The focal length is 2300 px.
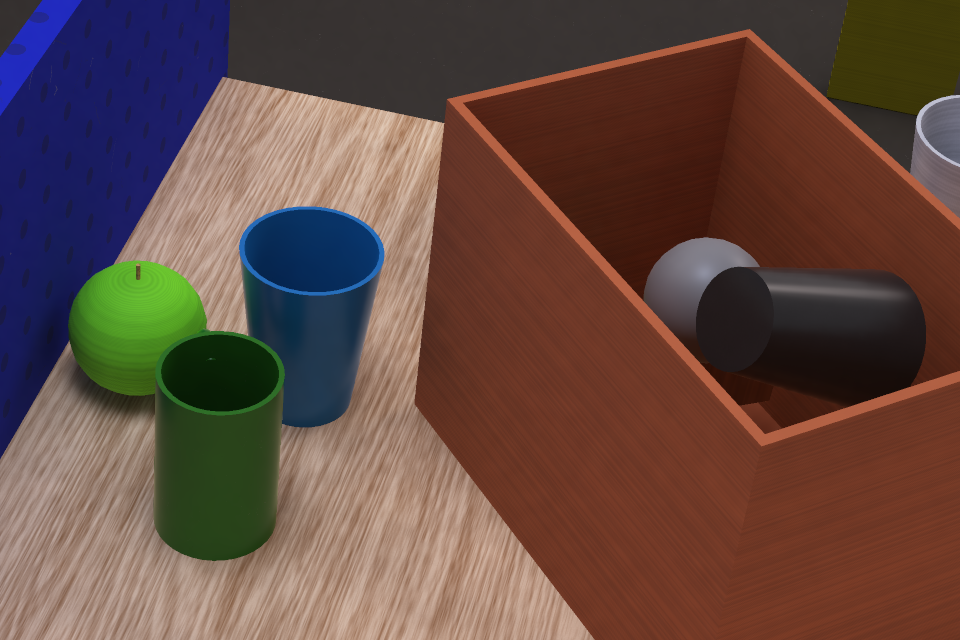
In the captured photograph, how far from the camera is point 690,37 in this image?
3346 millimetres

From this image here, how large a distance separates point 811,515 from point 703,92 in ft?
1.054

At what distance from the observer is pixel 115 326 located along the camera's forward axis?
4.308 feet

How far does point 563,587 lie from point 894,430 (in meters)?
0.245

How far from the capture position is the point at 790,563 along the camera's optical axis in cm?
112.2

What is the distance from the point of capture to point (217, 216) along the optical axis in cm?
150.5

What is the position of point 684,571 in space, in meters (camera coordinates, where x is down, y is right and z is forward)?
(0.125, 0.101, 1.141)

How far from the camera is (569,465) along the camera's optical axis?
122.2 centimetres

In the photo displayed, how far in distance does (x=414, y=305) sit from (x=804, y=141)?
288mm

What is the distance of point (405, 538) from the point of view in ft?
4.239

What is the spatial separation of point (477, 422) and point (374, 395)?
97mm

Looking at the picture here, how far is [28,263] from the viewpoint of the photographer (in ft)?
4.209

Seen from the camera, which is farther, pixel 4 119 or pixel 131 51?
pixel 131 51

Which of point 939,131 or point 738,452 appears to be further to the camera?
point 939,131

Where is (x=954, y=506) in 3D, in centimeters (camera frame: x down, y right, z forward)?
(9.5, 24.1, 116.8)

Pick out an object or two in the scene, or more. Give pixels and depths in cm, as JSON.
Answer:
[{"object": "mug", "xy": [215, 449], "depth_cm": 121.2}]

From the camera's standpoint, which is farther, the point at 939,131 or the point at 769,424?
the point at 939,131

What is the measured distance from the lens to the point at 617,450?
3.842ft
